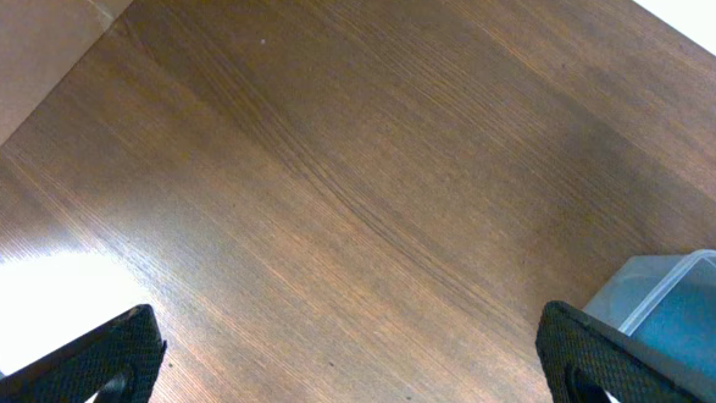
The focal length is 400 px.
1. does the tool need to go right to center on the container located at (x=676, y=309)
Yep
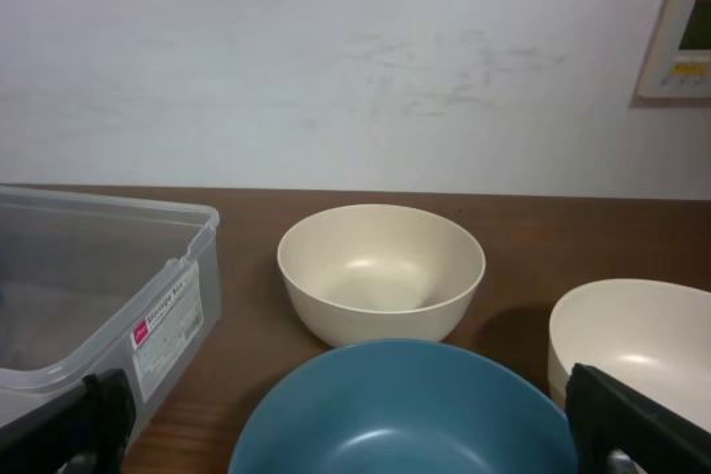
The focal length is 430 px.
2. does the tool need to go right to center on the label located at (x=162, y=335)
Nope
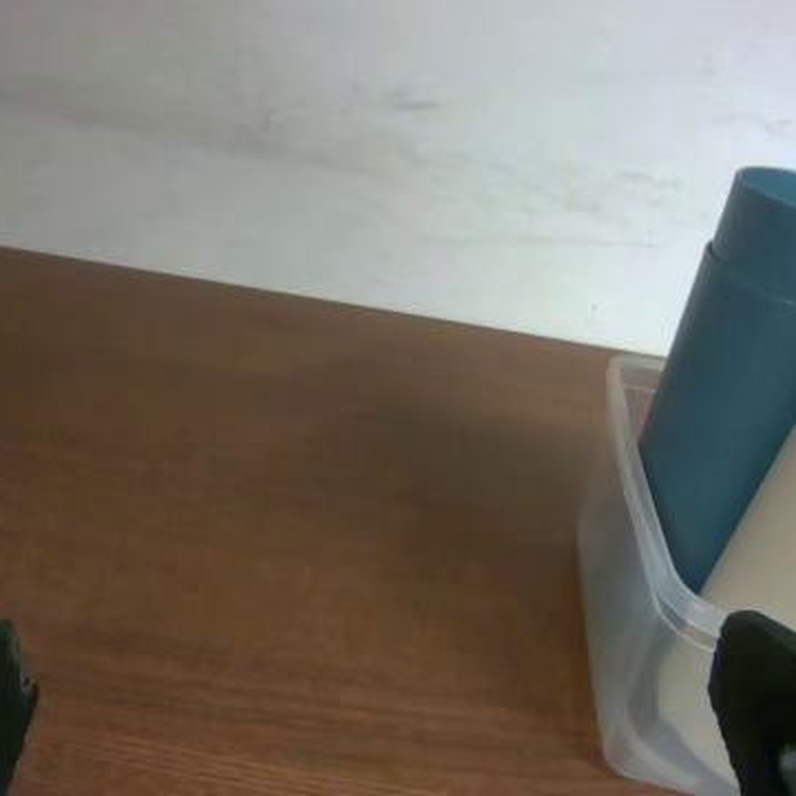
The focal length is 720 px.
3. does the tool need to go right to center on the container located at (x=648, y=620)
Yep
